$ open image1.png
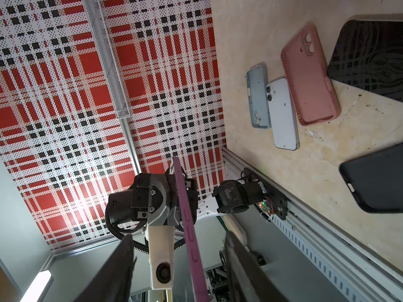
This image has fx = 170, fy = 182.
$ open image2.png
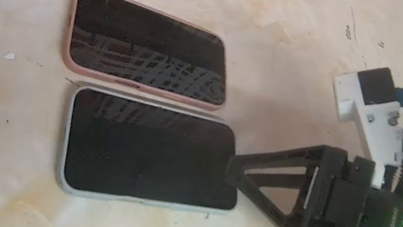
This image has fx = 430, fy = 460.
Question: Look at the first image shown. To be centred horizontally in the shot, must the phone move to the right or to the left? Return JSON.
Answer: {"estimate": "left"}

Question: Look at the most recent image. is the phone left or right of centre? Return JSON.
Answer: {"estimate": "left"}

